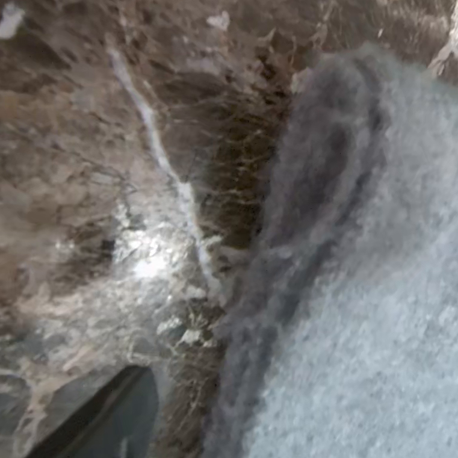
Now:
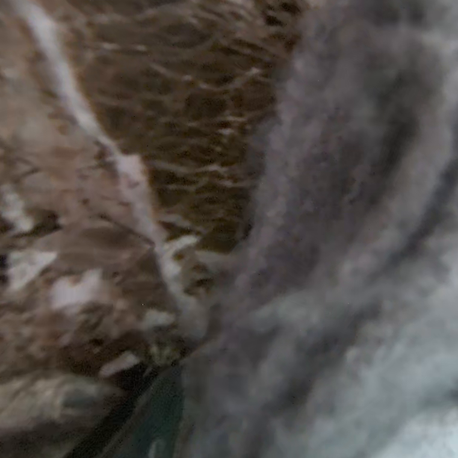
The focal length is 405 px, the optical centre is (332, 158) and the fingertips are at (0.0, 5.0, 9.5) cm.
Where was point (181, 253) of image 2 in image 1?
[211, 247]
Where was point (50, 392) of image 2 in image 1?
[127, 338]
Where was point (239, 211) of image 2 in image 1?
[250, 220]
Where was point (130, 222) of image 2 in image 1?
[183, 224]
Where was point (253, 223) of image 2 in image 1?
[263, 225]
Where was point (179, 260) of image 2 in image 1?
[210, 252]
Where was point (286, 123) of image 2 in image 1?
[283, 162]
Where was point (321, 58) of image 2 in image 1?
[302, 124]
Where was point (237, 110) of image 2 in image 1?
[248, 155]
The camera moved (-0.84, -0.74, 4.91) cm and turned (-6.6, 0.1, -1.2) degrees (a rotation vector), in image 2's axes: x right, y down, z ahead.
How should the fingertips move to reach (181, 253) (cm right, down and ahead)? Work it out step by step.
Same point in image 1: (211, 247)
Lens distortion: small
With the camera's turn undone = (211, 247) rotated by (6.6, -0.1, 1.2) degrees = (211, 197)
Shift in y = 197 − 253 = -56 px
Pixels from centre = 197 − 158 = 39 px
Depth = (focal length × move down − pixels from centre × move ahead) / shift = (405 × (-0.74) − 39 × 4.91) / (-56) = (-299.7 − 191.49) / (-56) = -491.19 / (-56) = 8.8 cm
Right of the camera ≈ -3.3 cm
Down from the camera ≈ 1.9 cm
From the fingertips = (right, down, depth) − fingertips = (-3.3, 1.9, 8.8) − (0.0, 5.0, 9.5) = (-3.3, -3.1, -0.7) cm
Between the fingers? no
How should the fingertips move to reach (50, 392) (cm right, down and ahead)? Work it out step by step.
Same point in image 1: (127, 338)
Lens distortion: small
With the camera's turn undone = (127, 338) rotated by (6.6, -0.1, 1.2) degrees = (132, 281)
Shift in y = 281 − 392 = -111 px
Pixels from centre = 281 − 158 = 123 px
Depth = (focal length × move down − pixels from centre × move ahead) / shift = (405 × (-0.74) − 123 × 4.91) / (-111) = (-299.7 − 603.93) / (-111) = -903.63 / (-111) = 8.1 cm
Right of the camera ≈ -5.7 cm
Down from the camera ≈ 4.4 cm
From the fingertips = (right, down, depth) − fingertips = (-5.7, 4.4, 8.1) − (0.0, 5.0, 9.5) = (-5.7, -0.6, -1.4) cm
Between the fingers? no
